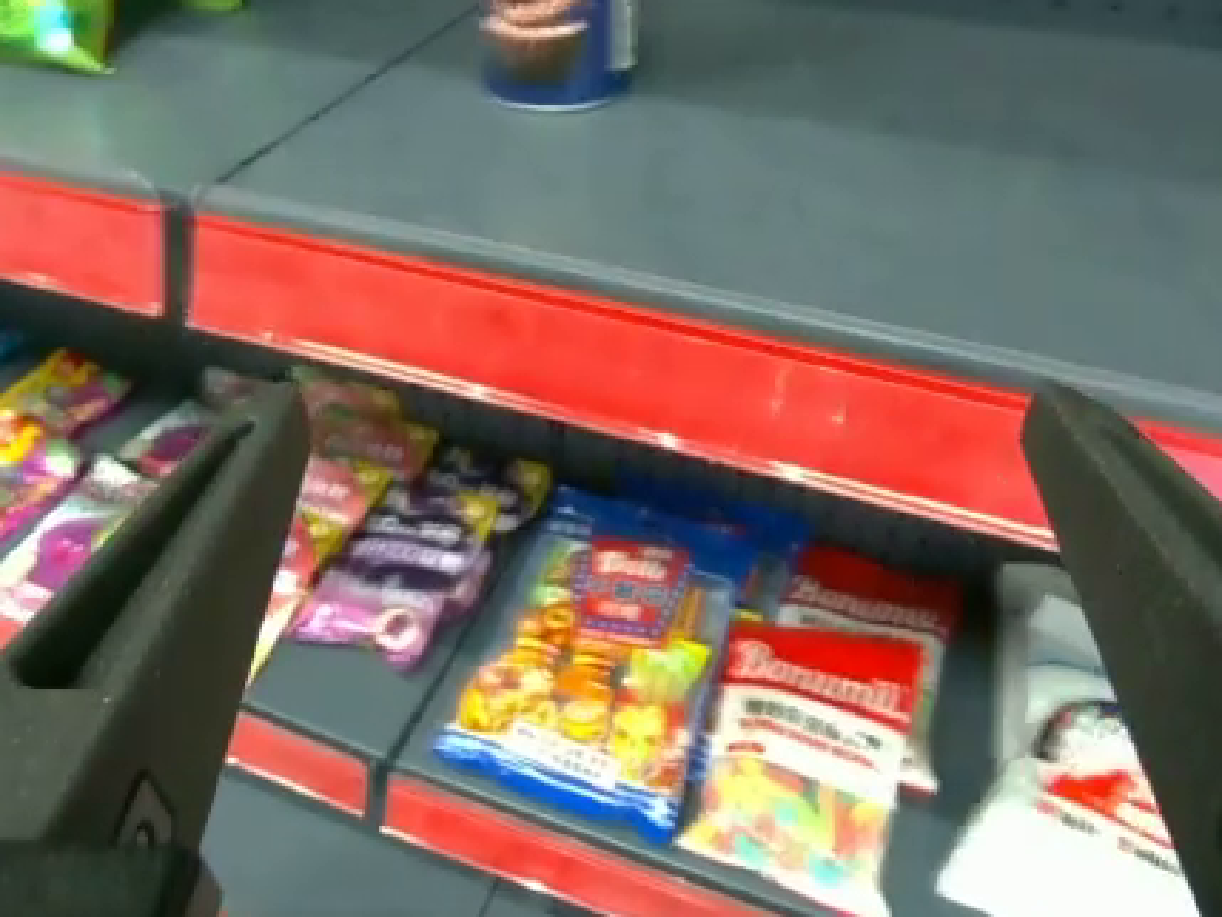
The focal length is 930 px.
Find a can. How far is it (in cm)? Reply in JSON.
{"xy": [548, 7], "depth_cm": 35.0}
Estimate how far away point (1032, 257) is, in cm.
29.3
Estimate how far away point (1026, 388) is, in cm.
24.7
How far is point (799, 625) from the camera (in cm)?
67.0
